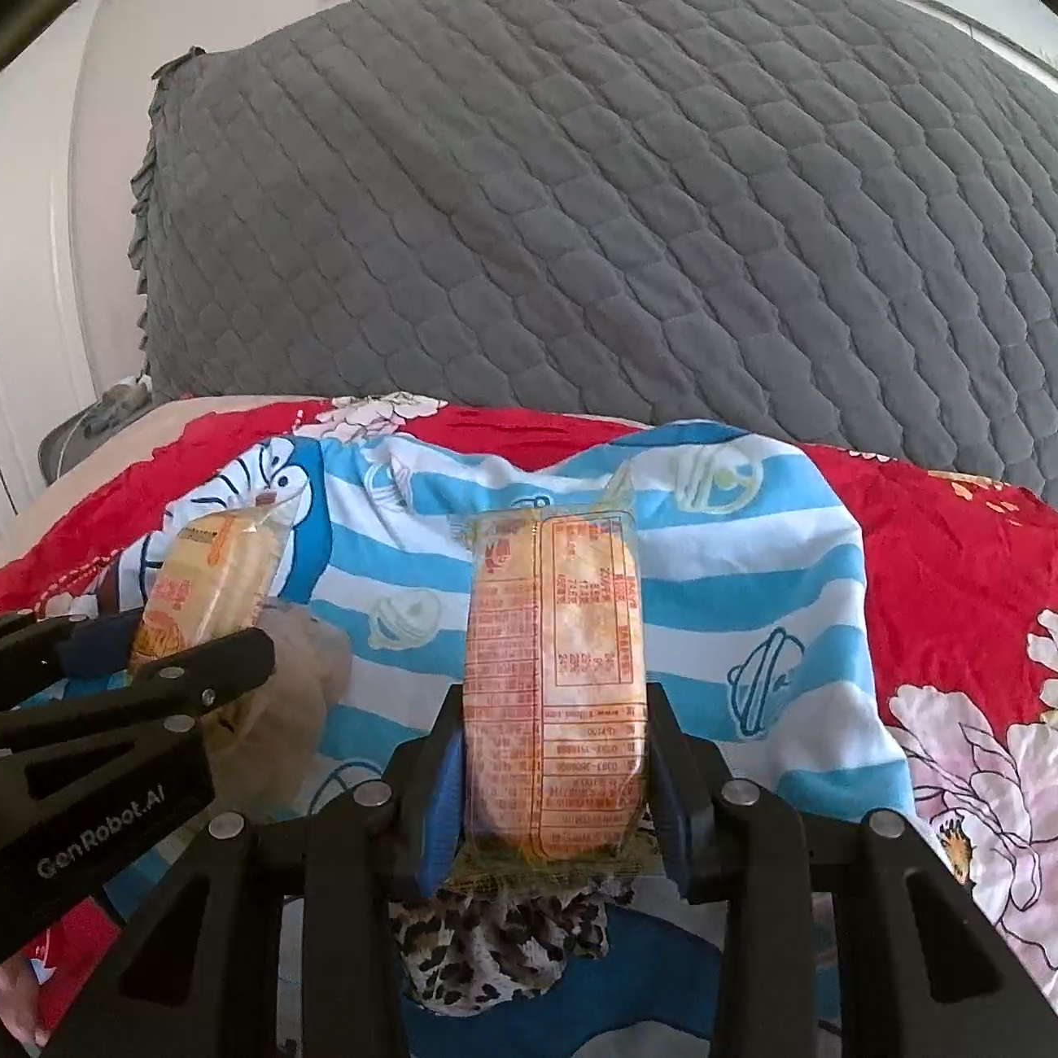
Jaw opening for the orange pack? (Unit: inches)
1.4 inches
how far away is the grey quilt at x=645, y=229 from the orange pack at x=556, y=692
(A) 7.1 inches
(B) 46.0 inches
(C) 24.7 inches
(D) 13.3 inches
D
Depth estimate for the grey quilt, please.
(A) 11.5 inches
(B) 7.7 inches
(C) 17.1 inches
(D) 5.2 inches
A
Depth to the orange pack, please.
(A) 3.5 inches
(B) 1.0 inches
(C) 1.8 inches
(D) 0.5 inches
A
